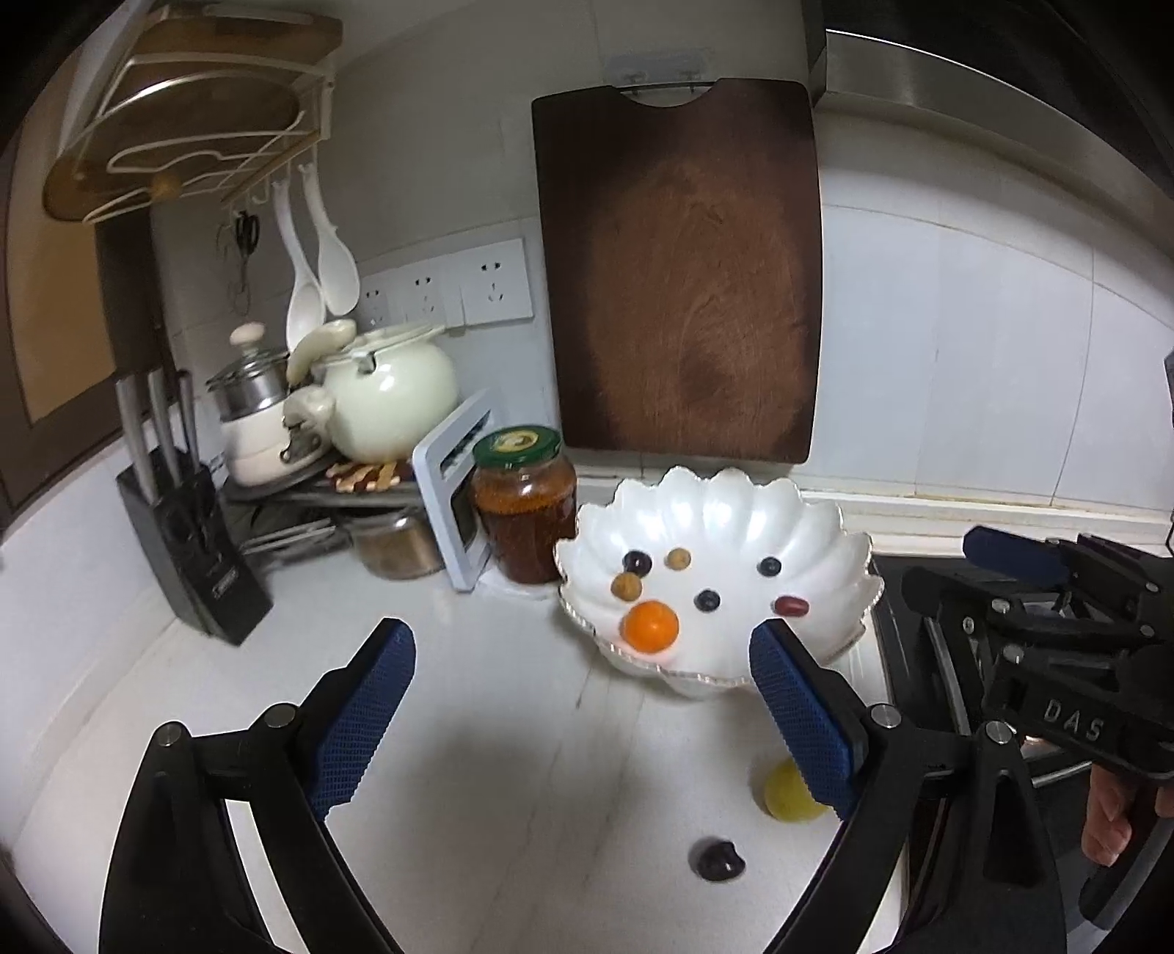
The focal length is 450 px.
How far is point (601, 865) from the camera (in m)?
0.21
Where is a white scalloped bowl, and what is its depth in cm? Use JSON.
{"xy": [742, 507], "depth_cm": 46.9}
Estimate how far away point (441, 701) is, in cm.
33.8
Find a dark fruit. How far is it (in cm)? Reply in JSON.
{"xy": [717, 861], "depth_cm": 18.9}
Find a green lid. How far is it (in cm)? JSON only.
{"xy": [519, 448], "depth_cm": 40.0}
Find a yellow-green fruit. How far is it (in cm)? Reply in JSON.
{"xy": [789, 797], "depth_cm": 20.6}
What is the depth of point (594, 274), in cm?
39.5
